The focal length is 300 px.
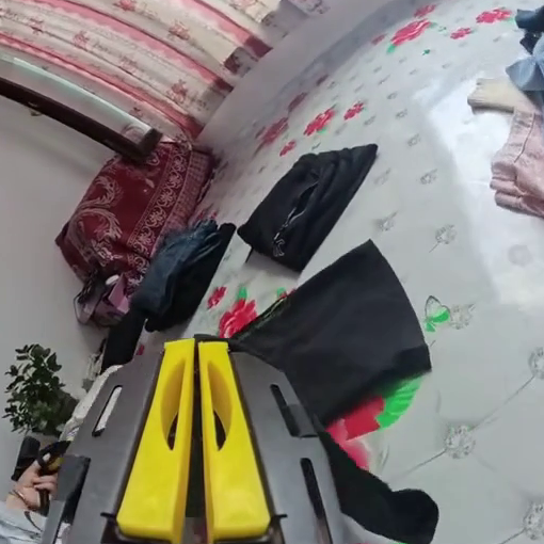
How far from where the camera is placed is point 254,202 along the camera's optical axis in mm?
1251

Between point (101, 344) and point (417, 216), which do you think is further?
point (101, 344)

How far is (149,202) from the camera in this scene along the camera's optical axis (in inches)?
69.51

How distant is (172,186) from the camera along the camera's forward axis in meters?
1.887

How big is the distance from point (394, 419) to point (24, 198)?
253.2cm

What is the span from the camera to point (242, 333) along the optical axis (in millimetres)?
689

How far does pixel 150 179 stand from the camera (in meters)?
1.836

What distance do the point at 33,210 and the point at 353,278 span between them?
2285 mm

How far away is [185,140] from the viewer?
2.036 m

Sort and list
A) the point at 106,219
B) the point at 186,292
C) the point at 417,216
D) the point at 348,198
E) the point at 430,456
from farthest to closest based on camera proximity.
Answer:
the point at 106,219 → the point at 186,292 → the point at 348,198 → the point at 417,216 → the point at 430,456

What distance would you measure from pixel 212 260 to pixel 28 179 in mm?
1913

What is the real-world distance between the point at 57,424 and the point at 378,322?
1.321 meters

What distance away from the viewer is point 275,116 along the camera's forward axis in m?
1.717

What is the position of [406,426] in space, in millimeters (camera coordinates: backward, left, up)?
(-342, -186, -180)

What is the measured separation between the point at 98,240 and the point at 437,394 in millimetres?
1715

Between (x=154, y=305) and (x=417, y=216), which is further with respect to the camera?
(x=154, y=305)

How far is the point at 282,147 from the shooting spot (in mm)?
1372

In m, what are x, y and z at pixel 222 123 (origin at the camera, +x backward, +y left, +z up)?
(-1.952, 0.273, 1.023)

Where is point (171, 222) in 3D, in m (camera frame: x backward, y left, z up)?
(-1.778, 0.600, 0.323)

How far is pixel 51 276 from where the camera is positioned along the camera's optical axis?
5.599ft

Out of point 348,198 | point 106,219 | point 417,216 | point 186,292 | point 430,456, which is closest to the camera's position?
point 430,456

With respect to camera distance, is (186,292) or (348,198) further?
(186,292)

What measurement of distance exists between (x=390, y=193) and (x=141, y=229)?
143.7cm
